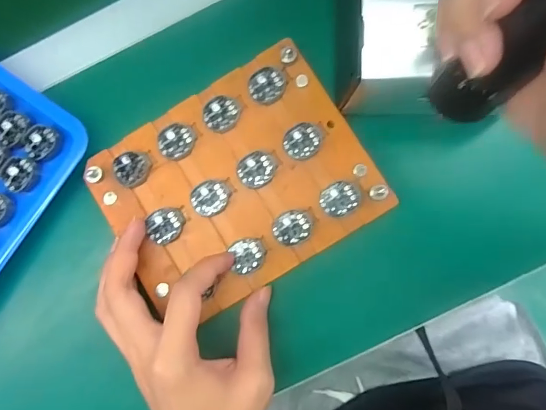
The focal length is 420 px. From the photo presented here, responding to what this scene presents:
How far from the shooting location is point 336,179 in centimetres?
30.7

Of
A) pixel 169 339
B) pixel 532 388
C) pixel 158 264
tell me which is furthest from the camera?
pixel 532 388

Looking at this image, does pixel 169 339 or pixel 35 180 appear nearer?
pixel 169 339

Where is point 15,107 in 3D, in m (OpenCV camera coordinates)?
(-0.203, -0.077, 0.310)

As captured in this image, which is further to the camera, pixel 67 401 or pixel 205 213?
pixel 67 401

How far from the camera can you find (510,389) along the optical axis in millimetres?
383

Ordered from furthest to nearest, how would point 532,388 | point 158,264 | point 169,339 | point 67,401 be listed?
point 67,401
point 532,388
point 158,264
point 169,339

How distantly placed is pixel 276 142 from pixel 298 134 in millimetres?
17

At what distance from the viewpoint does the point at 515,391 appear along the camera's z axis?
1.267 feet

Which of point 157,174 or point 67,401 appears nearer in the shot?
point 157,174

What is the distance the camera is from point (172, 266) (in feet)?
0.988

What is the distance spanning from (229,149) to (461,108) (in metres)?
0.156

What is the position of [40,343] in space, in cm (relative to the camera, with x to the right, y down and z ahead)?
(-45.9, 27.5, 78.6)

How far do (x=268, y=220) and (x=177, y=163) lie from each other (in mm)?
81

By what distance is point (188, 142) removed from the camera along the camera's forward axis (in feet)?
1.003

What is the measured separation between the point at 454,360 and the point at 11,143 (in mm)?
423

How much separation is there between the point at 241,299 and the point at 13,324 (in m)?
0.659

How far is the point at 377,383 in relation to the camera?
39.1 cm

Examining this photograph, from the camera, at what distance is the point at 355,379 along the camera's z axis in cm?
39.8

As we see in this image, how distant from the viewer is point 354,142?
313 mm

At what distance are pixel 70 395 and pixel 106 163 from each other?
0.738m

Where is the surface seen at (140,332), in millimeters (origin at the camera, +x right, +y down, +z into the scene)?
(-85, 81, 260)

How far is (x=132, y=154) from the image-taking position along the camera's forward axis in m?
0.299
